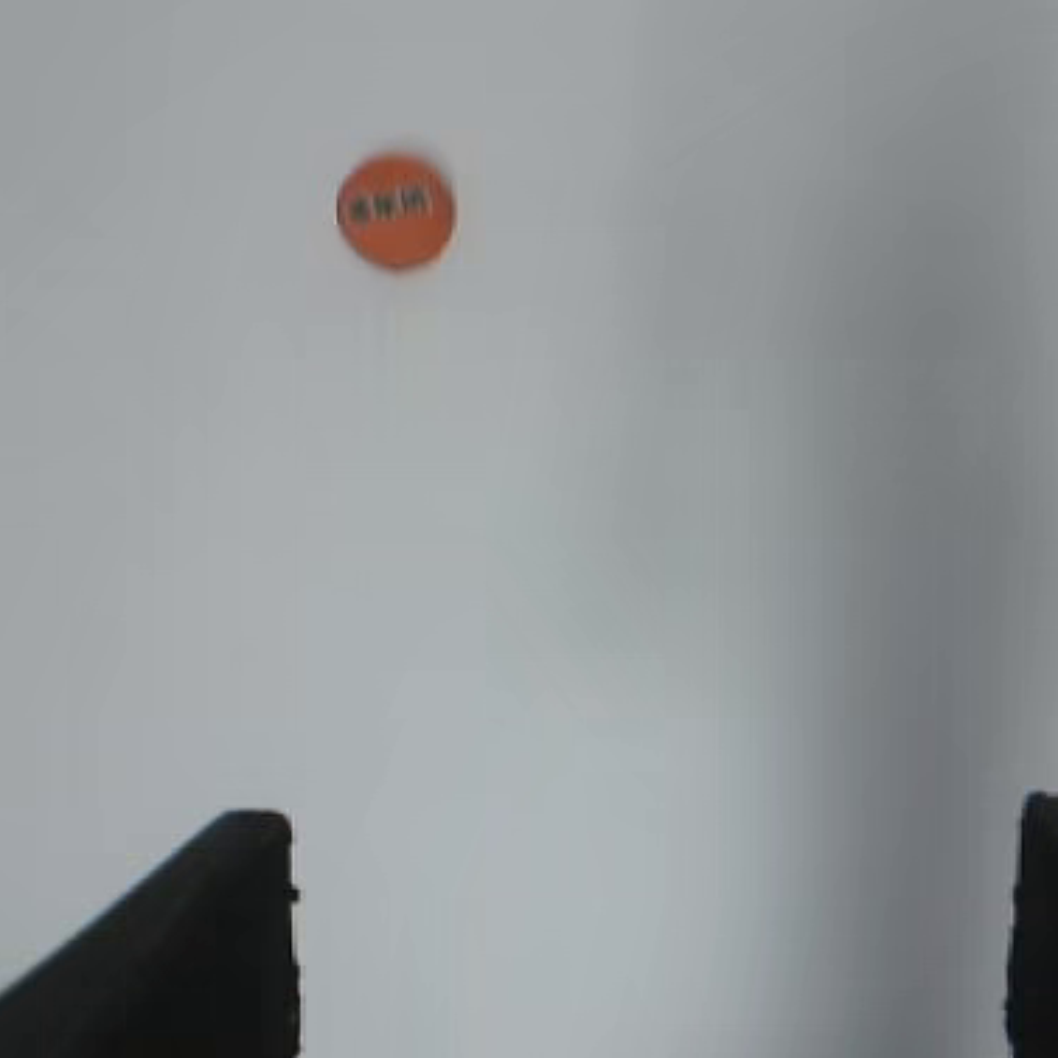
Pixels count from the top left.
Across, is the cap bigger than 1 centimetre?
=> Yes
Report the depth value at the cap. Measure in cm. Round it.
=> About 39 centimetres.
